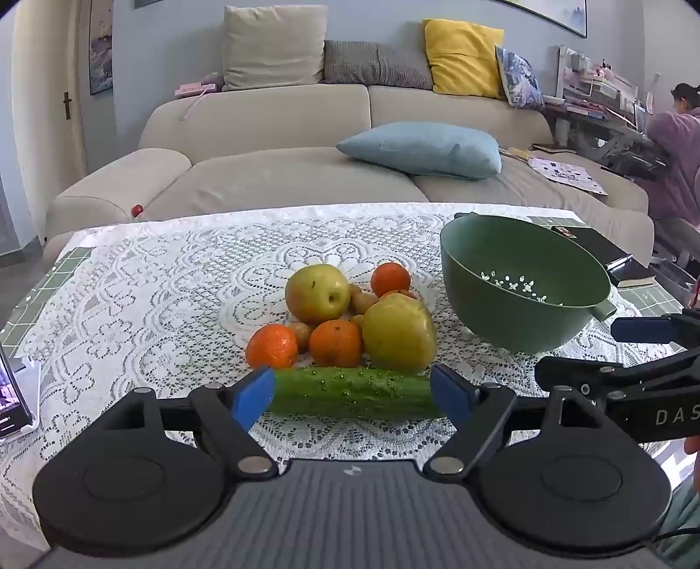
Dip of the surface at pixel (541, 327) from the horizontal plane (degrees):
78
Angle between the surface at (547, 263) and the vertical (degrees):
15
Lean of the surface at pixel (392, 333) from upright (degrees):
37
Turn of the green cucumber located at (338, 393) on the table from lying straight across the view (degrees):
3
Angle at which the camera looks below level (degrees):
34
